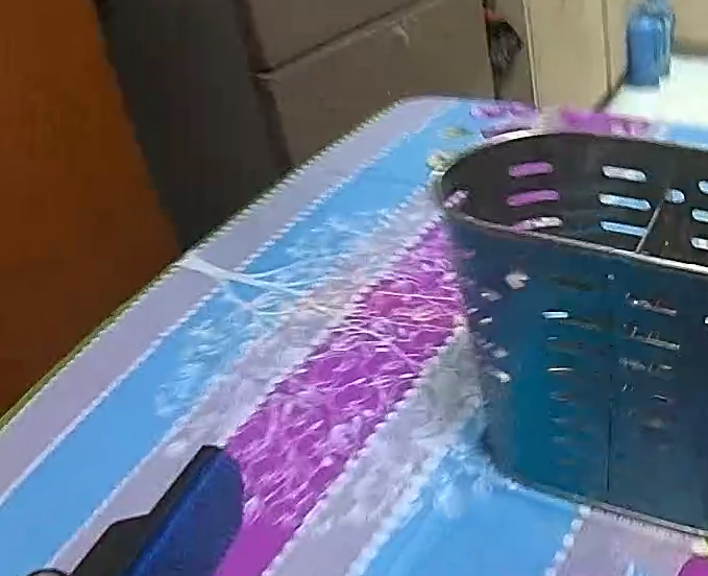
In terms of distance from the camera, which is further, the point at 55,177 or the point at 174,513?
the point at 55,177

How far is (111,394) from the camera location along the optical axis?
0.418 metres

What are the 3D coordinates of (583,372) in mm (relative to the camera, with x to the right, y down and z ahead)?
(80, 30, 214)

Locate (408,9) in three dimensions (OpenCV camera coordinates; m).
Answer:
(0.075, -0.466, 1.007)

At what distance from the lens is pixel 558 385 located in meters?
0.227

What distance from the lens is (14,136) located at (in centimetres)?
80.5

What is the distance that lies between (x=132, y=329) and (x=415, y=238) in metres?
0.227

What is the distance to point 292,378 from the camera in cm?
38.5

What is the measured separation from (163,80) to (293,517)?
857mm

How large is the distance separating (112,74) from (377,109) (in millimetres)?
435

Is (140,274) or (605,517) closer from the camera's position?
(605,517)

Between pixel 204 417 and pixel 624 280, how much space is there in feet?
0.900

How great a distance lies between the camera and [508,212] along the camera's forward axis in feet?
0.832

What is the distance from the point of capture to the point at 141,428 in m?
0.384

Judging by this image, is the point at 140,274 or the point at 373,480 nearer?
the point at 373,480

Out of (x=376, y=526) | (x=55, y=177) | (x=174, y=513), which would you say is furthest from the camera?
(x=55, y=177)

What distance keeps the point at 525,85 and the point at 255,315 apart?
1425mm

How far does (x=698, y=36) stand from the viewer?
251.2 centimetres

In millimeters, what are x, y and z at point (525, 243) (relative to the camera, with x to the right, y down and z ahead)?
(54, -14, 197)

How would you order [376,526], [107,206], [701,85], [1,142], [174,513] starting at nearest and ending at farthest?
[174,513]
[376,526]
[1,142]
[107,206]
[701,85]

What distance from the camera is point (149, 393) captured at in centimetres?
40.8

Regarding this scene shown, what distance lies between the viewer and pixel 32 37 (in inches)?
31.01

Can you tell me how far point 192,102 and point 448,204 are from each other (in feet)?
2.756
